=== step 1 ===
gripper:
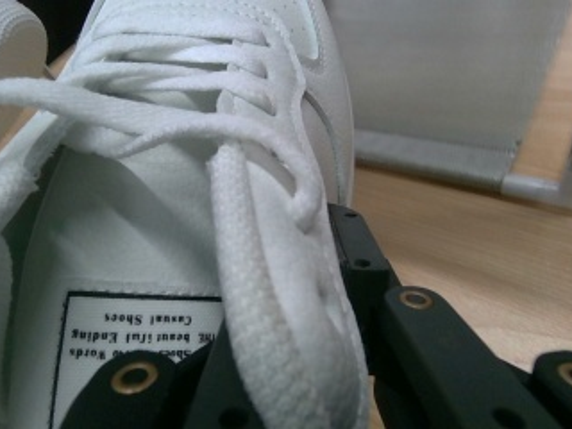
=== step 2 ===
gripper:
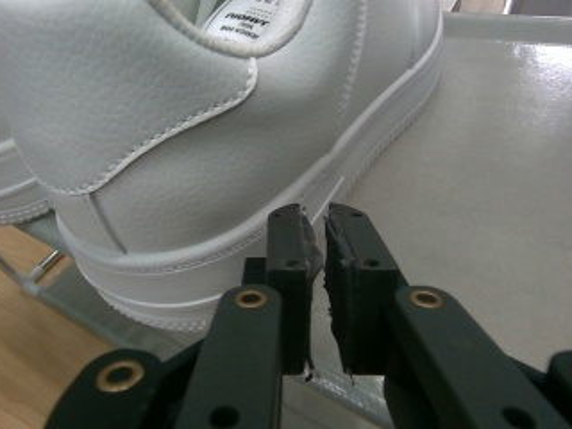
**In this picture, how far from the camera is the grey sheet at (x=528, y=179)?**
7 inches

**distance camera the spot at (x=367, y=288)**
3 inches

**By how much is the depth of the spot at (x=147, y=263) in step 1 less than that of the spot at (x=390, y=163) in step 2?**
4 inches

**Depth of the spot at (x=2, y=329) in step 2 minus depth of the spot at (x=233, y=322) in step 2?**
13 inches

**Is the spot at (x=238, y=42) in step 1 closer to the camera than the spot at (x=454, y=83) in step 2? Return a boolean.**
true

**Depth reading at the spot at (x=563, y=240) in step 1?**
7 inches

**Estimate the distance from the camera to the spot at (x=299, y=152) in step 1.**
3 inches

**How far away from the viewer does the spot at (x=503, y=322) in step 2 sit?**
5 inches

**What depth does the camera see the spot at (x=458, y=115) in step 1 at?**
10 inches

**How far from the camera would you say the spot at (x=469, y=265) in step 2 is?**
6 inches

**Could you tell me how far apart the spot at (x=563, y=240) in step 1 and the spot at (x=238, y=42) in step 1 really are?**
7 inches

